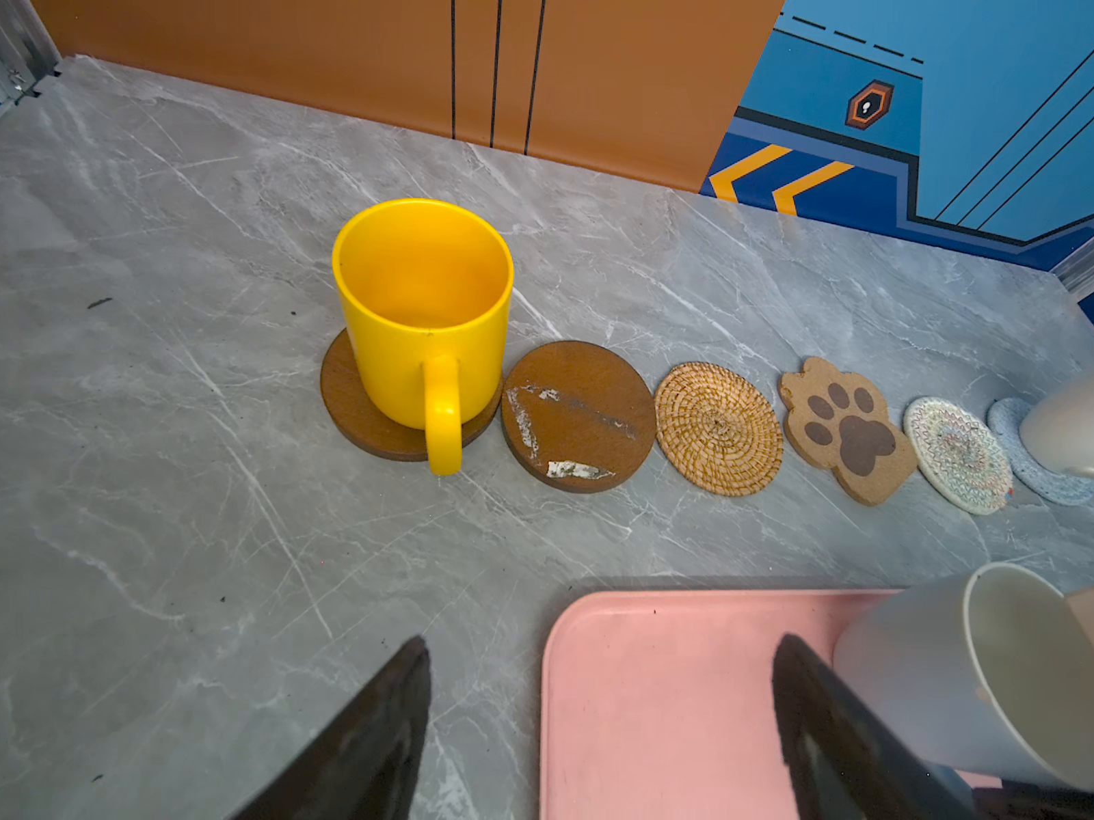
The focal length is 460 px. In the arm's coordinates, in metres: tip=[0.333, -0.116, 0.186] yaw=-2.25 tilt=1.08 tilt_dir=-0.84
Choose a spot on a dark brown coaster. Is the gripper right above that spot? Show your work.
Dark brown coaster: at (361, 418)
Going straight down, the gripper lands at: (504, 708)
Gap right in the picture ≈ -0.101 m
Gap up in the picture ≈ 0.137 m
Picture right, in the arm's axes = (cos(yaw), sin(yaw)) = (cos(-2.25), sin(-2.25)) = (-0.628, -0.778)
Picture up, in the arm's axes = (-sin(yaw), cos(yaw)) = (0.778, -0.628)
Move = gap right × picture right + gap up × picture up = -0.101 × (-0.628, -0.778) + 0.137 × (0.778, -0.628) = (0.170, -0.007) m
Goal = tip + move = (0.333, -0.116) + (0.170, -0.007) = (0.503, -0.123) m
Distance to move = √(0.170² + (-0.007)²) = 0.170 m
Lined up (within 0.02 m)? 0.170 ≥ 0.02, so no
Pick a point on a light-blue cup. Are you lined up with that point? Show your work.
Light-blue cup: at (958, 674)
Going straight down, the gripper lands at: (504, 708)
Gap right in the picture ≈ 0.181 m
Gap up in the picture ≈ 0.007 m
Picture right, in the arm's axes = (cos(yaw), sin(yaw)) = (cos(-2.25), sin(-2.25)) = (-0.628, -0.778)
Picture up, in the arm's axes = (-sin(yaw), cos(yaw)) = (0.778, -0.628)
Move = gap right × picture right + gap up × picture up = 0.181 × (-0.628, -0.778) + 0.007 × (0.778, -0.628) = (-0.108, -0.145) m
Goal = tip + move = (0.333, -0.116) + (-0.108, -0.145) = (0.225, -0.261) m
Distance to move = √((-0.108)² + (-0.145)²) = 0.181 m
Lined up (within 0.02 m)? 0.181 ≥ 0.02, so no
